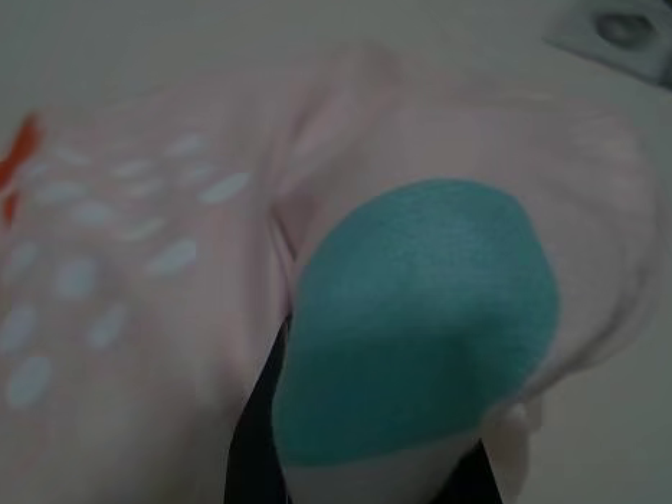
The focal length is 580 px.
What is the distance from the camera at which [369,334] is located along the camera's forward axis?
2.36 inches

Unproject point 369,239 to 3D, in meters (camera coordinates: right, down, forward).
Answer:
(0.003, -0.001, 0.061)

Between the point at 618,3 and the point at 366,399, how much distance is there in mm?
590

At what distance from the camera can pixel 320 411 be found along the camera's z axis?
0.061 metres

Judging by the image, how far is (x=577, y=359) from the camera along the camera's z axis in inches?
2.78

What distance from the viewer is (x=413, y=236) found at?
5.8 centimetres

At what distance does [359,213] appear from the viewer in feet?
0.211

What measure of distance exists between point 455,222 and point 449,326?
1.0 centimetres

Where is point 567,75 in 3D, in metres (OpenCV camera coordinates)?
(0.188, -0.144, 0.489)

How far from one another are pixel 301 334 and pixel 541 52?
0.507 m

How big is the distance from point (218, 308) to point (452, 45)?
1.511 ft

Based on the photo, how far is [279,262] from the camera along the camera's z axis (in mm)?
117

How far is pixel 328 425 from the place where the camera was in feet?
0.199

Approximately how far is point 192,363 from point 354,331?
52 mm

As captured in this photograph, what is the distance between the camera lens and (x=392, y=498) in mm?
62

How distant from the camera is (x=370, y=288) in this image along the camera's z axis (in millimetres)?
60

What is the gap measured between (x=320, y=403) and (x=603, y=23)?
0.559m

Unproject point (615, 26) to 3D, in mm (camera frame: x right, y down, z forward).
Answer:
(240, -195, 520)
